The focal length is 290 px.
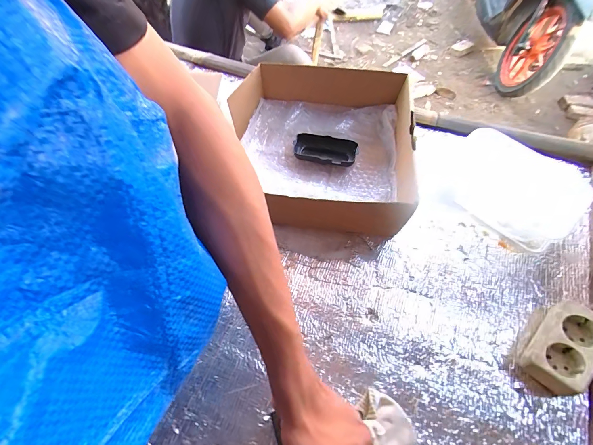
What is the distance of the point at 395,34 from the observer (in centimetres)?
202.0

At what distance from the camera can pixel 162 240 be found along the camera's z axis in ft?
0.527

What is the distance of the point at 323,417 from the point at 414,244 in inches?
11.71

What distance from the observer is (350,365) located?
15.38 inches

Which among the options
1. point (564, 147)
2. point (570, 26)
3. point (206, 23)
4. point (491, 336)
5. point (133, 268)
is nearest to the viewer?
point (133, 268)

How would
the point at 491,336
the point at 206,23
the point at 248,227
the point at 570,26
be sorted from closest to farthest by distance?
1. the point at 248,227
2. the point at 491,336
3. the point at 206,23
4. the point at 570,26

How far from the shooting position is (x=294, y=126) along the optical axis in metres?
0.557

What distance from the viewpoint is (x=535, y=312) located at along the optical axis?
1.350ft

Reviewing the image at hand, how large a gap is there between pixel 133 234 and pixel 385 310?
0.362m

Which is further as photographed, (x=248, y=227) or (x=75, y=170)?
(x=248, y=227)

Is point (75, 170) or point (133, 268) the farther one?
point (133, 268)

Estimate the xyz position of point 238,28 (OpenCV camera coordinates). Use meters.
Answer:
(-0.213, -0.714, 1.083)

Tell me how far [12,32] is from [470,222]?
0.534 meters

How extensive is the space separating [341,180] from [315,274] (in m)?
0.169

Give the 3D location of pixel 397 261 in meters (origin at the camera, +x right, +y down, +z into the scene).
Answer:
(0.156, 0.060, 0.453)

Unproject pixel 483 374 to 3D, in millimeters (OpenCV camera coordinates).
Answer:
(243, 197, 382)

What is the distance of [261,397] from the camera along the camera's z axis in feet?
1.229

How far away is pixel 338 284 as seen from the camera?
43.7cm

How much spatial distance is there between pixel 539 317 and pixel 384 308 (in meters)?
0.208

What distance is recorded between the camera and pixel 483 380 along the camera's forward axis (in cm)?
37.9

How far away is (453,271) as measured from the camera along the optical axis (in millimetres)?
445

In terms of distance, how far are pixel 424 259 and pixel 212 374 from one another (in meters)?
0.347

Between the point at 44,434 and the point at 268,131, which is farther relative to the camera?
the point at 268,131
